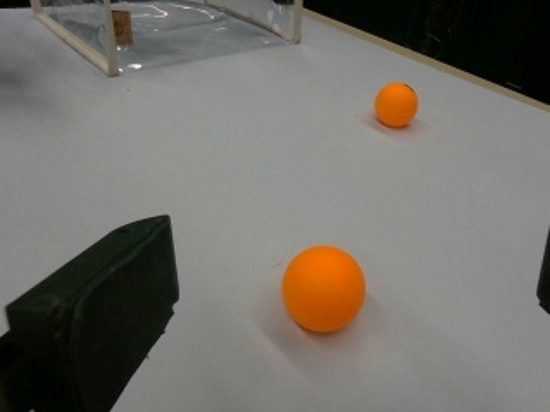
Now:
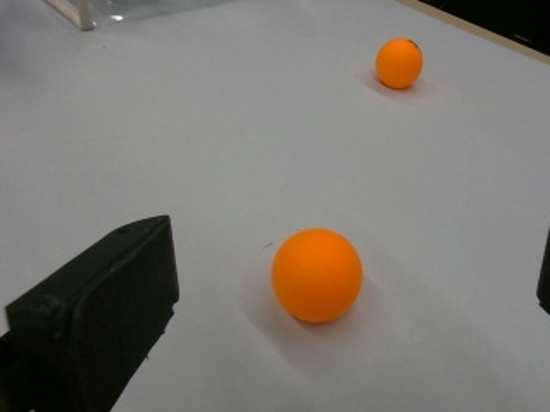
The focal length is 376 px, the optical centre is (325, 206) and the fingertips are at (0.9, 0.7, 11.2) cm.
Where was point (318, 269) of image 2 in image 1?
[325, 281]
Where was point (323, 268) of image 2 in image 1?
[329, 279]
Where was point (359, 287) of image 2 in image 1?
[362, 300]
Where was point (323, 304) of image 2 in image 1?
[329, 314]
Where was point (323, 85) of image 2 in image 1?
[326, 124]
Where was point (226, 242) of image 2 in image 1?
[237, 261]
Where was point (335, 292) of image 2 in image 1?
[340, 303]
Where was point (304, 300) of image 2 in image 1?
[311, 311]
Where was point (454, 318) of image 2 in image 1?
[453, 330]
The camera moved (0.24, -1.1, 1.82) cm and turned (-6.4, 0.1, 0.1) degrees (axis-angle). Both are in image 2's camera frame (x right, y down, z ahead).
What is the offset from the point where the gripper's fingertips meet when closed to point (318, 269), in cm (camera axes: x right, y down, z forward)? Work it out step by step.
Match in image 1: (325, 281)
Lens distortion: small
With the camera's turn undone = (325, 281) rotated by (6.4, -0.1, -0.1) degrees = (324, 238)
Parallax in y = 238 - 269 = -31 px
Pixels from centre = 238 - 206 = 32 px
Depth = (focal length * move down - pixels from centre * move ahead) / parallax = (376 * (-1.1) - 32 * 1.82) / (-31) = (-413.6 - 58.24) / (-31) = -471.84 / (-31) = 15.2 cm
Right of the camera = (x - centre x) * depth / focal length = (318 - 325) * 15.2 / 376 = -0.3 cm
Down from the camera = (y - centre y) * depth / focal length = (269 - 206) * 15.2 / 376 = 2.5 cm
From the fingertips = (right, down, depth) - fingertips = (-0.3, 2.5, 15.2) - (0.9, 0.7, 11.2) = (-1.2, 1.8, 4.0) cm
Between the fingers? no
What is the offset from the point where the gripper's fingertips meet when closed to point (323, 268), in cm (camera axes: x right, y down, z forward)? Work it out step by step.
Match in image 1: (329, 279)
Lens distortion: small
With the camera's turn undone = (329, 279) rotated by (6.4, -0.1, -0.1) degrees = (328, 236)
Parallax in y = 236 - 268 = -32 px
Pixels from centre = 236 - 206 = 30 px
Depth = (focal length * move down - pixels from centre * move ahead) / parallax = (376 * (-1.1) - 30 * 1.82) / (-32) = (-413.6 - 54.6) / (-32) = -468.2 / (-32) = 14.6 cm
Right of the camera = (x - centre x) * depth / focal length = (323 - 325) * 14.6 / 376 = -0.1 cm
Down from the camera = (y - centre y) * depth / focal length = (268 - 206) * 14.6 / 376 = 2.4 cm
From the fingertips = (right, down, depth) - fingertips = (-0.1, 2.4, 14.6) - (0.9, 0.7, 11.2) = (-1.0, 1.7, 3.4) cm
Between the fingers? no
